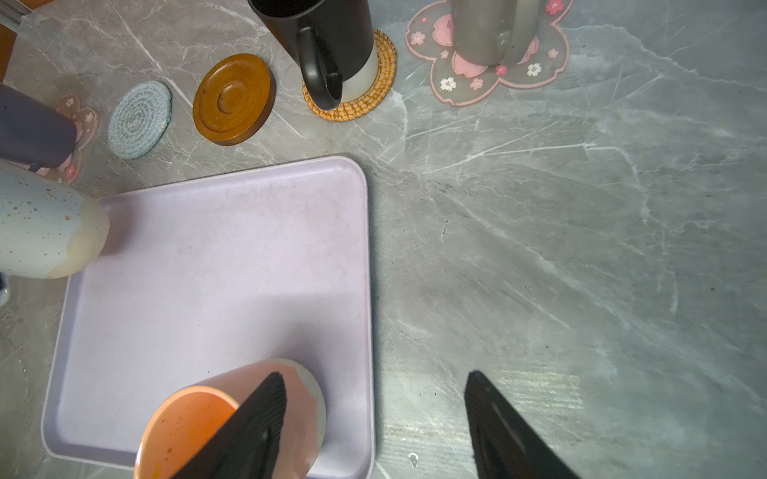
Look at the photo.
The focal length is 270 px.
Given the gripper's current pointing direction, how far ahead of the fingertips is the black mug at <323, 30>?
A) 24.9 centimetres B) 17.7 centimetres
B

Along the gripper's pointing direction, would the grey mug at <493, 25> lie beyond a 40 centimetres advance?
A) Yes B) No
B

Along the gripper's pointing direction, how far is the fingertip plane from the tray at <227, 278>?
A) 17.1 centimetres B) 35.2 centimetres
A

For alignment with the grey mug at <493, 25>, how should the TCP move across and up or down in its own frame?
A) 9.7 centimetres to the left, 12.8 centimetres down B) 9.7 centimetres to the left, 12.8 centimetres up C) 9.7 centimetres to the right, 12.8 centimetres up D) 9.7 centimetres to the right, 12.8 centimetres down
C

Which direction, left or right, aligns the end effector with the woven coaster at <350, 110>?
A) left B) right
A

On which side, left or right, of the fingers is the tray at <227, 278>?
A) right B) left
B

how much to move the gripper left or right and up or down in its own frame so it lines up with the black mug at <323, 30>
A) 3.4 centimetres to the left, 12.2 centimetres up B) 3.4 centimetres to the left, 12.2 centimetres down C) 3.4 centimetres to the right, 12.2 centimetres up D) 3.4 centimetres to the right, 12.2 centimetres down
A

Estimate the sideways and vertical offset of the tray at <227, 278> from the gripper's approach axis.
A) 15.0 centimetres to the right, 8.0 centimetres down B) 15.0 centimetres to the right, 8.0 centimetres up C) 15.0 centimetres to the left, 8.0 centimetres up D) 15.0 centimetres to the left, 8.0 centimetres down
D

